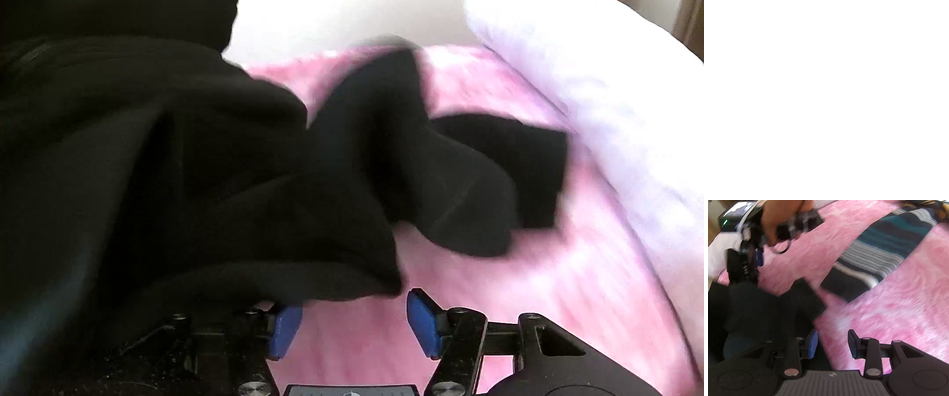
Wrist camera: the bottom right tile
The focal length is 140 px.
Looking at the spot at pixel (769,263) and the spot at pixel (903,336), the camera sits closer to the spot at pixel (903,336).
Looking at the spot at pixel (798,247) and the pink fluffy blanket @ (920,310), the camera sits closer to the pink fluffy blanket @ (920,310).
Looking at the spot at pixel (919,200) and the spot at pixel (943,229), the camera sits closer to the spot at pixel (943,229).
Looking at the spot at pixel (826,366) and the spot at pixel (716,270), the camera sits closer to the spot at pixel (826,366).
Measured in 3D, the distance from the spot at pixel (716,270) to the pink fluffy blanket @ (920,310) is seventy-nine centimetres.
